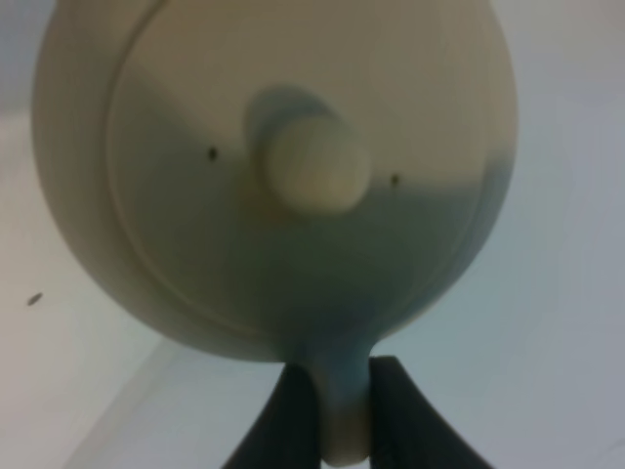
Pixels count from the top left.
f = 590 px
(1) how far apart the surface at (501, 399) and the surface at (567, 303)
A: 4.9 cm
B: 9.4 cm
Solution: B: 9.4 cm
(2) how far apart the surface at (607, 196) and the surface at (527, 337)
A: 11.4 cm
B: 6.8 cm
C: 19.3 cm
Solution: A: 11.4 cm
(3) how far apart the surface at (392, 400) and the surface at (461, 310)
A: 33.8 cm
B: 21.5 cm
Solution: A: 33.8 cm
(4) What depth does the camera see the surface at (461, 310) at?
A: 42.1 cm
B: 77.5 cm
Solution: A: 42.1 cm
